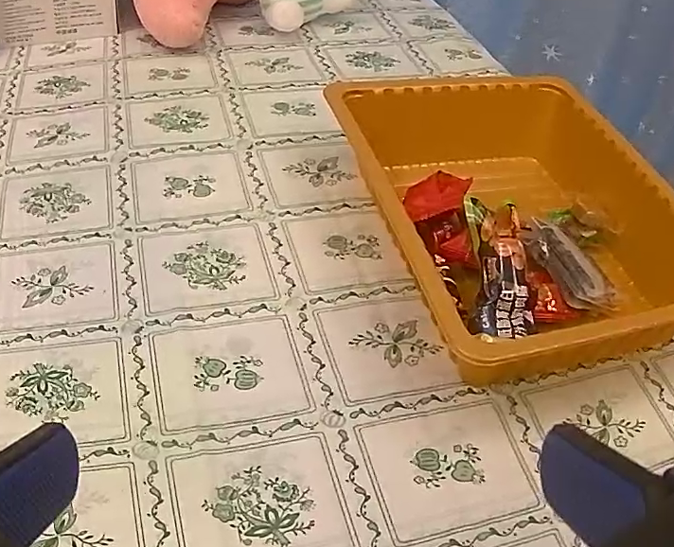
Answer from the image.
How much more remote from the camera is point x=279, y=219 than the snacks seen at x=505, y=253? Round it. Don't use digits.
Seven centimetres.
